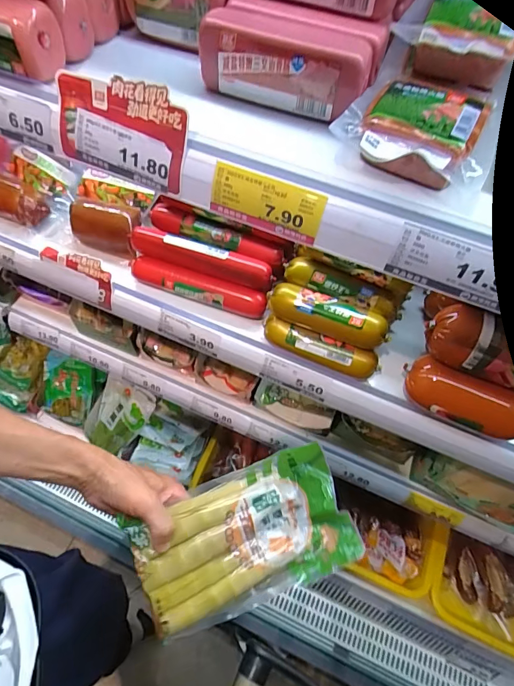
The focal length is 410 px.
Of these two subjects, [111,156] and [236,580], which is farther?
[236,580]

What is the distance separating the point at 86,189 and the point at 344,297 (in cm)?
39.8

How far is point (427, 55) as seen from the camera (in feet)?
1.049

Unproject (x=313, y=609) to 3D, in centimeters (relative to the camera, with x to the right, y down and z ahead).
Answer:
(12.5, 59.0, 91.8)

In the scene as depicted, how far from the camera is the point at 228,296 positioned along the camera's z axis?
52.2 centimetres

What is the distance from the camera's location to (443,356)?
421 millimetres

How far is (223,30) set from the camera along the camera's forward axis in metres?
0.315

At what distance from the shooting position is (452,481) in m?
0.598

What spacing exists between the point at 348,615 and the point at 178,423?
566mm

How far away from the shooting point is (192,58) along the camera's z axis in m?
0.383

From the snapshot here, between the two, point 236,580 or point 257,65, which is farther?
point 236,580

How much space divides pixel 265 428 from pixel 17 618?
434 millimetres

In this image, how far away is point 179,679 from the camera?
3.369 ft

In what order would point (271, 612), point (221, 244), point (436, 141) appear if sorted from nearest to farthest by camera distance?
point (436, 141) < point (221, 244) < point (271, 612)

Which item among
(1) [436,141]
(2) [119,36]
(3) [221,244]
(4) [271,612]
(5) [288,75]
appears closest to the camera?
(1) [436,141]

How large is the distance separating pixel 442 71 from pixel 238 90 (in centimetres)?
16.3

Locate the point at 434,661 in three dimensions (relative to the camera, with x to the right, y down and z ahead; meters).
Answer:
(0.375, 0.674, 0.879)

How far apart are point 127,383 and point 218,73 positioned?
2.453 feet

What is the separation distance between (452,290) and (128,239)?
409 millimetres

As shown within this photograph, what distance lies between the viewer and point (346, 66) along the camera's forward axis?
0.297m

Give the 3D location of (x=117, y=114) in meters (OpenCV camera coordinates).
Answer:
(-0.111, -0.181, 0.326)

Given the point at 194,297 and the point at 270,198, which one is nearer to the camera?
the point at 270,198

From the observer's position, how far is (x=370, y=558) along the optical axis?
0.865m
